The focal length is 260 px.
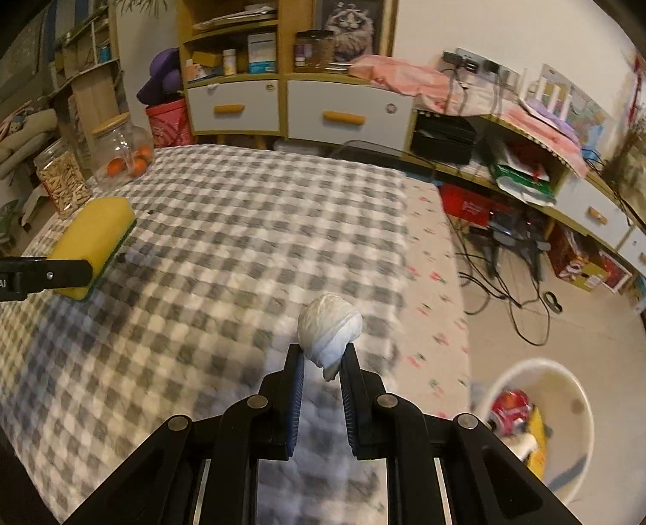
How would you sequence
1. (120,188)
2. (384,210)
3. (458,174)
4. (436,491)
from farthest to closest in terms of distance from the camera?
1. (458,174)
2. (120,188)
3. (384,210)
4. (436,491)

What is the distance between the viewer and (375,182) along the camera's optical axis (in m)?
0.361

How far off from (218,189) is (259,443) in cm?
34.6

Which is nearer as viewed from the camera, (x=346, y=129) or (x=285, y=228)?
(x=285, y=228)

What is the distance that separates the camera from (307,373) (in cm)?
18.0

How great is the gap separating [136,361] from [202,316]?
2.98 inches

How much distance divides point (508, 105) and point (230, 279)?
84.0cm

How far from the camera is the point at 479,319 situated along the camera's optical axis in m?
0.573

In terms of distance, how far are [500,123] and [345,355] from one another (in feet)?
2.545

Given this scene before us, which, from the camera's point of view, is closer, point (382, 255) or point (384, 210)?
point (382, 255)

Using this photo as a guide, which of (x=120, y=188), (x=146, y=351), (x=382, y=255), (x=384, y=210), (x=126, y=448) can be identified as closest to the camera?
(x=126, y=448)

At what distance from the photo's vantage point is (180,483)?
1.52 inches

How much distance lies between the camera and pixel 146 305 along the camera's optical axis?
21.2 centimetres

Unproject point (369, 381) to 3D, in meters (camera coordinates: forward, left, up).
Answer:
(0.085, -0.017, -0.041)

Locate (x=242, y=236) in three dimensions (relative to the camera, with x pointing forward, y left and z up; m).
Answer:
(0.278, 0.088, 0.029)

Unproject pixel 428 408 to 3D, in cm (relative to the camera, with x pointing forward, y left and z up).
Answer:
(16.7, -8.2, -11.0)

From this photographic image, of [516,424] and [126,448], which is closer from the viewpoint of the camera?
[126,448]

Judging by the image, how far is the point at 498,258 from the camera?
655 mm

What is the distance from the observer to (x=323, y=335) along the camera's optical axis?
0.355ft

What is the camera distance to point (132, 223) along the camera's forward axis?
0.165m

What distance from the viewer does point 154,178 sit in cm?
36.6

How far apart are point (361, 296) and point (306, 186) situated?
7.34 inches

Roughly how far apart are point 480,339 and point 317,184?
518 mm
